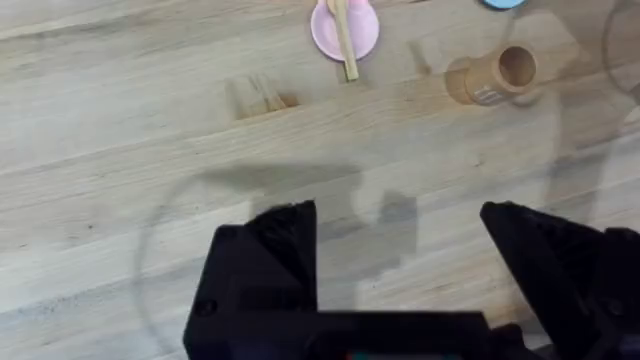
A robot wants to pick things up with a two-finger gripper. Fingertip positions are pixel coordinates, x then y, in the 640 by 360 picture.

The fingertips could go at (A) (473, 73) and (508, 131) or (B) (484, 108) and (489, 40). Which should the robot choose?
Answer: B

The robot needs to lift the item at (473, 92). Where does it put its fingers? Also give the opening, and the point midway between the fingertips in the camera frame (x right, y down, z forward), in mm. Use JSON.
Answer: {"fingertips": [[484, 45], [513, 107]], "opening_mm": 78, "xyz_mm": [210, -124, 420]}

